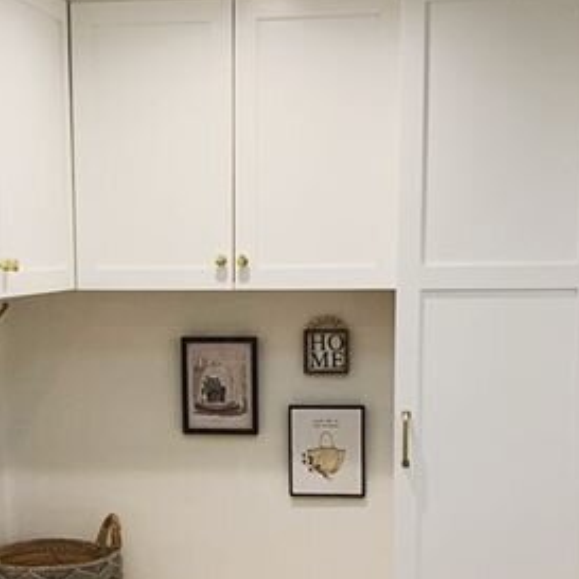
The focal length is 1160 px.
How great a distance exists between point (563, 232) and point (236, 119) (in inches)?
34.6

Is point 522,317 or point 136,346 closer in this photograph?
point 522,317

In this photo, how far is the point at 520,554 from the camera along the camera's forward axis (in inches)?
115

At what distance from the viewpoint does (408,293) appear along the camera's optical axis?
293 centimetres

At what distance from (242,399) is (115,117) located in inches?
35.8

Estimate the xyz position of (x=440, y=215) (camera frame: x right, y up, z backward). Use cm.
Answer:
(37, 18, -292)

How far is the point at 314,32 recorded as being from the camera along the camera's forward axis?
3044mm

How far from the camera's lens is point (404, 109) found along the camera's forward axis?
2911 mm

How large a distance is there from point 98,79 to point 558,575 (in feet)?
5.71

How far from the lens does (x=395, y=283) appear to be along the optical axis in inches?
118

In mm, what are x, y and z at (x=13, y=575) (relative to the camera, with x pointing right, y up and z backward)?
(-743, -772, -3066)

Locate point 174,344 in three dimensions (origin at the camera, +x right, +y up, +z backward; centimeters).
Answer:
(-34, -17, -345)

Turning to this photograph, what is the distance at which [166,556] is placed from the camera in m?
3.47

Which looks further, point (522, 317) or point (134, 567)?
point (134, 567)

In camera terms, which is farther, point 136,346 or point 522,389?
point 136,346

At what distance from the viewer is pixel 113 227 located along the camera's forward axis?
122 inches

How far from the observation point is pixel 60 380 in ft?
11.4

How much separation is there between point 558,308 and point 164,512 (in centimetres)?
134

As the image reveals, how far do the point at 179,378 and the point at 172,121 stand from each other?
0.80 metres

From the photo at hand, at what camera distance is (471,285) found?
2907 millimetres

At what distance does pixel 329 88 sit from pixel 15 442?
144 centimetres
